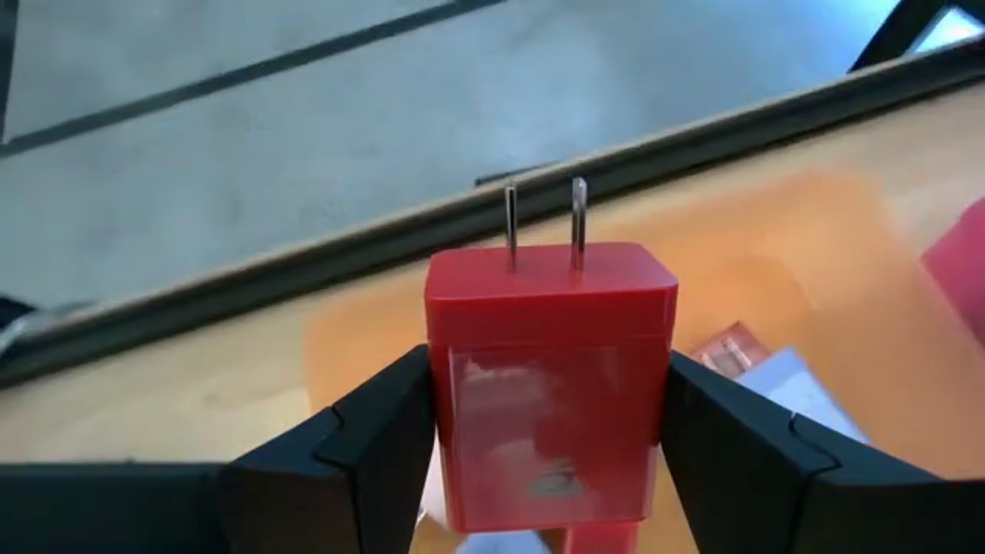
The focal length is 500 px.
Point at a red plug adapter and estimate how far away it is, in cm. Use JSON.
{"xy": [550, 383], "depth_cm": 9.2}
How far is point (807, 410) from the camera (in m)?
0.192
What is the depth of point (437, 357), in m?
0.090
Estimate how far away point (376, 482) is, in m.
0.068
